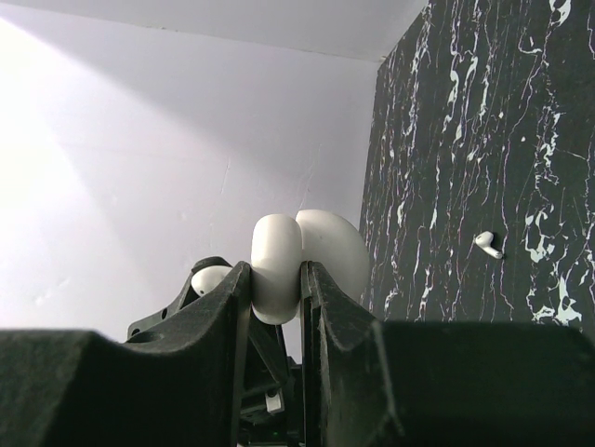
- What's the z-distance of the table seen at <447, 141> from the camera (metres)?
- The camera is 0.460 metres from the table seen at <447, 141>.
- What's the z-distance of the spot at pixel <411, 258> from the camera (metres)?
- The camera is 0.527 metres from the spot at pixel <411, 258>.
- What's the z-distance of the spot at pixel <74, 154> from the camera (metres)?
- The camera is 0.827 metres from the spot at pixel <74, 154>.
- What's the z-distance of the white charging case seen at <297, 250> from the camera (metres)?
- The camera is 0.140 metres from the white charging case seen at <297, 250>.
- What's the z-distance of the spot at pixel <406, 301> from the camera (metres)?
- The camera is 0.523 metres from the spot at pixel <406, 301>.
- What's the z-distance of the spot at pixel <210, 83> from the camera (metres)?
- The camera is 0.846 metres from the spot at pixel <210, 83>.
